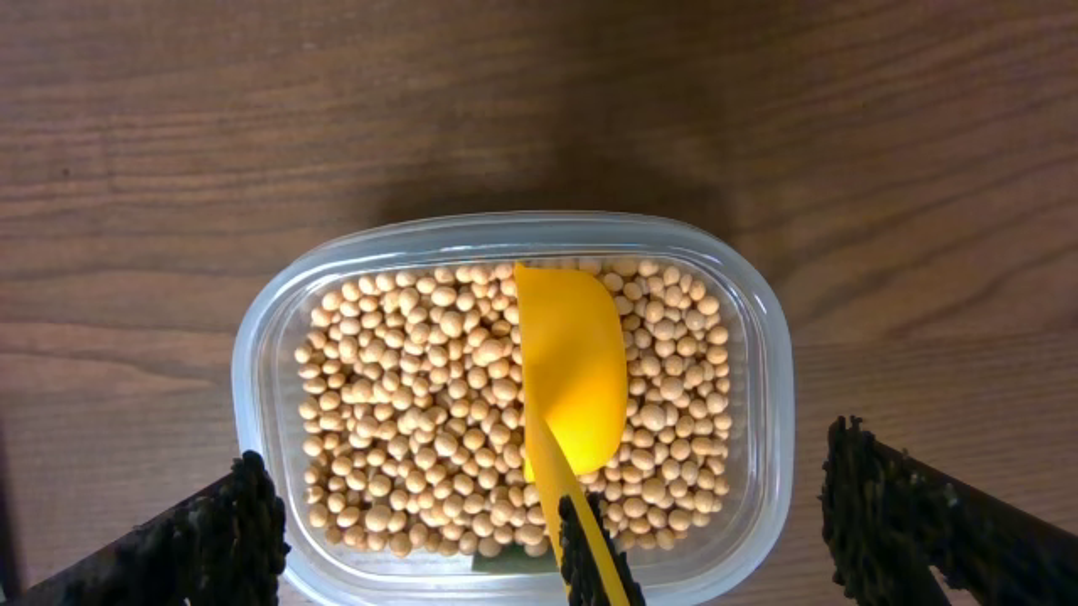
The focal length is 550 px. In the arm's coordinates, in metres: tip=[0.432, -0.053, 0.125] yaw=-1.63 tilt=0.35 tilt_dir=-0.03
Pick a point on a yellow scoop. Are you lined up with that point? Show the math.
Yellow scoop: at (570, 325)
Spot straight below the gripper: (536, 416)
Error right in the picture: about 0.009 m
Error up in the picture: about 0.024 m
Picture right, in the arm's axes = (cos(yaw), sin(yaw)) = (cos(-1.63), sin(-1.63)) = (-0.059, -0.998)
Picture up, in the arm's axes = (-sin(yaw), cos(yaw)) = (0.998, -0.059)
Move = error right * picture right + error up * picture up = 0.009 * (-0.059, -0.998) + 0.024 * (0.998, -0.059) = (0.023, -0.010) m
New position = tip + move = (0.432, -0.053) + (0.023, -0.010) = (0.455, -0.063) m
Distance to move = sqrt(0.023^2 + (-0.010)^2) = 0.025 m
Lined up (within 0.02 m)? 0.025 >= 0.02, so no
